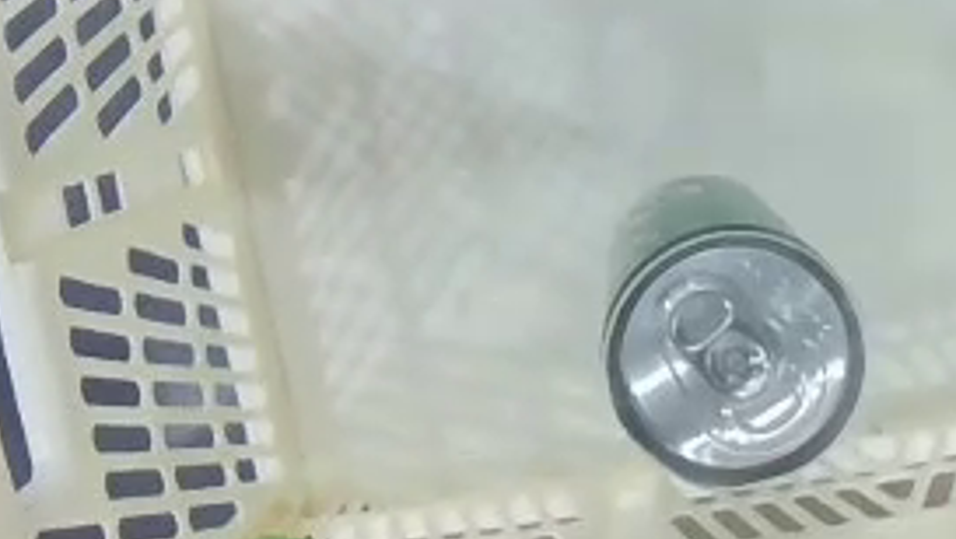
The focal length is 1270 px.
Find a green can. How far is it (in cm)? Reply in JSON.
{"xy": [733, 341], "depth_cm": 24.2}
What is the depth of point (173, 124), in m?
0.344
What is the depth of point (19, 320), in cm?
24.9
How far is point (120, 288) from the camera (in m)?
0.294
